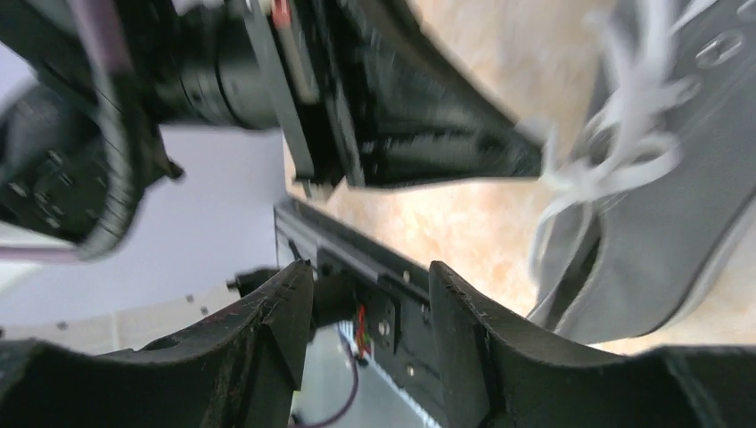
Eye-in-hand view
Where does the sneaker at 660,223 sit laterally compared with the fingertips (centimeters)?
right: 12.1 cm
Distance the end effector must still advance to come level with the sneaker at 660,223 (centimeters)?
1.9 cm
